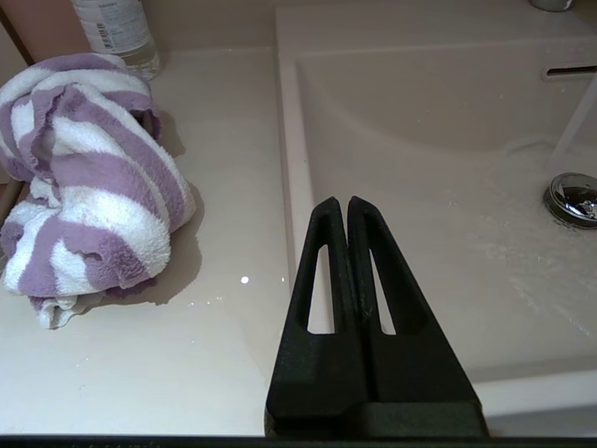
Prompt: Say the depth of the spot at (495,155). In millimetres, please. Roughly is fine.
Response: 434 mm

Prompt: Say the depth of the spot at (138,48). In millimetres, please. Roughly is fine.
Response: 450 mm

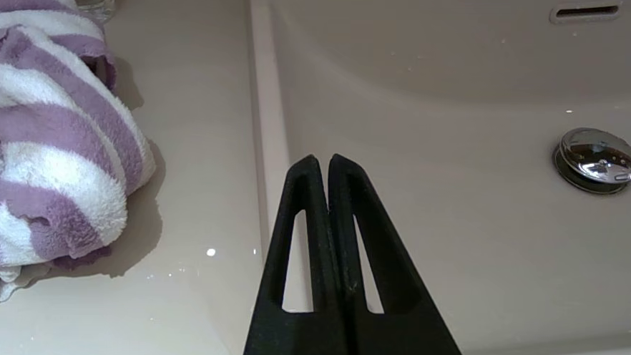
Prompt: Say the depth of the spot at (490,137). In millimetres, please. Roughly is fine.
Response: 431 mm

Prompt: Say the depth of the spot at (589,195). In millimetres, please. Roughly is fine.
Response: 396 mm

